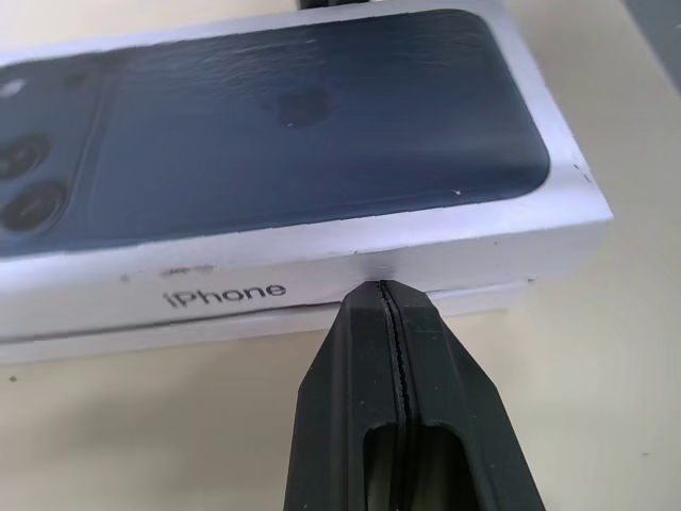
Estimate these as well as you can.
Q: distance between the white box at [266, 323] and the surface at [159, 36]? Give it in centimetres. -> 8.8 cm
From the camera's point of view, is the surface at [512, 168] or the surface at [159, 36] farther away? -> the surface at [159, 36]
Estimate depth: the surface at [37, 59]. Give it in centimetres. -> 11.8 cm
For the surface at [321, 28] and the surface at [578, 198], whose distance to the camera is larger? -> the surface at [321, 28]
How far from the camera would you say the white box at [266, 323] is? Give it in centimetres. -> 10.7 cm
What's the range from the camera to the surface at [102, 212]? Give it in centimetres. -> 9.1 cm
